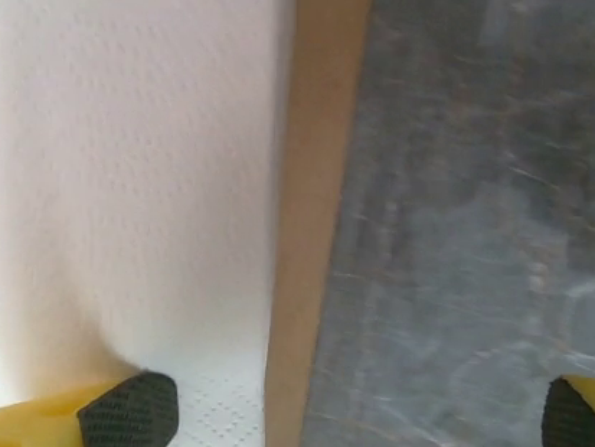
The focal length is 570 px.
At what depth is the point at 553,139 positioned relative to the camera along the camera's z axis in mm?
102

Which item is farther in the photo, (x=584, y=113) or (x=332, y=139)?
(x=332, y=139)

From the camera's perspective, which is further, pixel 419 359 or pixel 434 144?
pixel 419 359

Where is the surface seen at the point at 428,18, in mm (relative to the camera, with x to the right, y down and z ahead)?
(25, -39, 103)

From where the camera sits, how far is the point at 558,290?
113 millimetres

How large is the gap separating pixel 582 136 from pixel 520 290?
3.6cm

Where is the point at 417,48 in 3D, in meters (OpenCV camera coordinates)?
(0.023, -0.034, 0.106)

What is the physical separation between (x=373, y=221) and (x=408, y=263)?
0.012 m

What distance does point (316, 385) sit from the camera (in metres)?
0.158

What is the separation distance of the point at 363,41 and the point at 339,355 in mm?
81

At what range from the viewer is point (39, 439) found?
2.85 inches

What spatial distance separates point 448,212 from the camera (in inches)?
4.64

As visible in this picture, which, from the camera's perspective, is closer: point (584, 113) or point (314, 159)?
point (584, 113)

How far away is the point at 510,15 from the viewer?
96mm

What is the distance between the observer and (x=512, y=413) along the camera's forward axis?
132 mm

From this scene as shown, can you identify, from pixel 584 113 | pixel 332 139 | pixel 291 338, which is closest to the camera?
pixel 584 113

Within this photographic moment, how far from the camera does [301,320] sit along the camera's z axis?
145mm

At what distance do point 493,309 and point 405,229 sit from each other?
0.026 meters

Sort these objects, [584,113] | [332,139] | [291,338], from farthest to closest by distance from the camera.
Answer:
[291,338] > [332,139] > [584,113]

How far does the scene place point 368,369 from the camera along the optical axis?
147mm

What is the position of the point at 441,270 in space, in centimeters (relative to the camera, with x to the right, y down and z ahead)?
(3.2, 1.0, 12.4)

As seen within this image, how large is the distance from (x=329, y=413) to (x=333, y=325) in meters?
0.030

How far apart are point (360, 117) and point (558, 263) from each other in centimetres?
5.0
